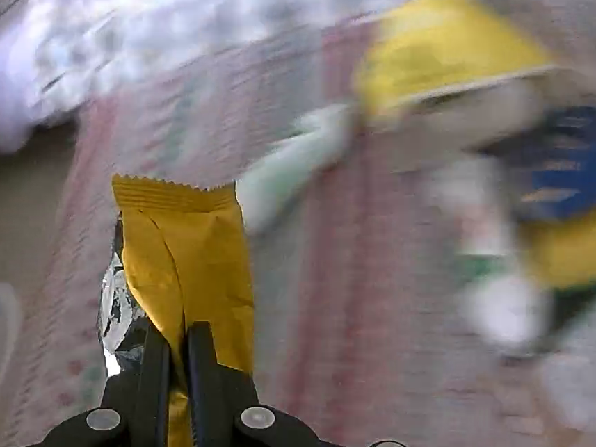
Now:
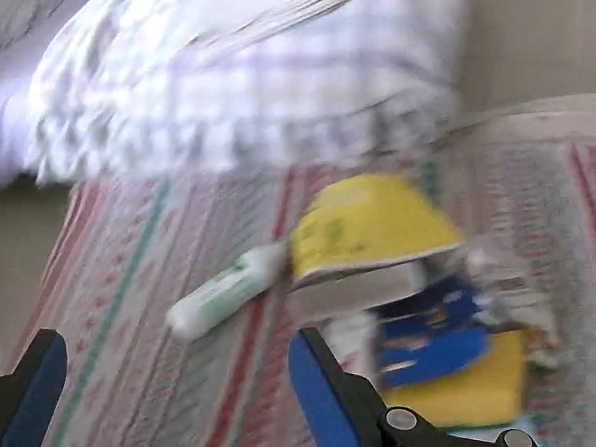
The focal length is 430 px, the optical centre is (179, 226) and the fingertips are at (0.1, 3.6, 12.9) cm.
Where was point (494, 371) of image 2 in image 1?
out of view
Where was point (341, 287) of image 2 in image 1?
[439, 126]
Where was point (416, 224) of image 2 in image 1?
[508, 45]
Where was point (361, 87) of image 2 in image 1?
out of view
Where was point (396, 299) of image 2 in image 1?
[505, 134]
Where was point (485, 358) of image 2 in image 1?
out of view
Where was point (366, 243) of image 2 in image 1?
[459, 65]
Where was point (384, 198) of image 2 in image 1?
[466, 17]
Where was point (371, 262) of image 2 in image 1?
[472, 83]
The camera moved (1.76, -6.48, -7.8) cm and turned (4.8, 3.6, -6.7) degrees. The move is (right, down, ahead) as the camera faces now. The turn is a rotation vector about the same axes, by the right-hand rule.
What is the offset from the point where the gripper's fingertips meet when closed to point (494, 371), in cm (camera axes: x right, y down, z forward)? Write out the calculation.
Same point in image 1: out of view, so can't triangulate
Depth ≈ 18.1 cm
Right of the camera ≈ 17.4 cm
Down from the camera ≈ 8.0 cm
Offset = (right, down, depth) - fingertips = (17.4, 8.0, 18.1) - (0.1, 3.6, 12.9) = (17.3, 4.4, 5.2) cm
Between the fingers? no
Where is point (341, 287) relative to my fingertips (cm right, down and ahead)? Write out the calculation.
Same point in image 1: (439, 126)
Lens distortion: too large to triangulate
Depth ≈ 28.3 cm
Right of the camera ≈ 11.3 cm
Down from the camera ≈ 4.2 cm
Offset = (right, down, depth) - fingertips = (11.3, 4.2, 28.3) - (0.1, 3.6, 12.9) = (11.2, 0.6, 15.4) cm
Between the fingers? no
